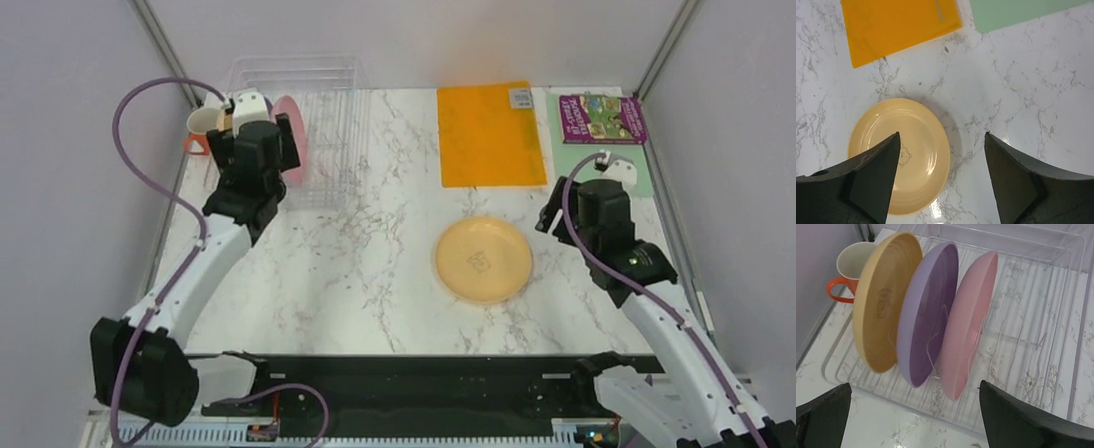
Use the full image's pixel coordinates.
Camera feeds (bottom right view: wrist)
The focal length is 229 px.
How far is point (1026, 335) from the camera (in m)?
0.415
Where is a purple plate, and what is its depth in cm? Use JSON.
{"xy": [925, 318], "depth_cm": 30.5}
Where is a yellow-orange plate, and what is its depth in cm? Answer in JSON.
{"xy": [881, 307], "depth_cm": 33.1}
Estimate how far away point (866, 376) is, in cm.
41.0
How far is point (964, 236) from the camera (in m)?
0.477
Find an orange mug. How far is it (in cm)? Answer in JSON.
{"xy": [852, 269], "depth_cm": 40.5}
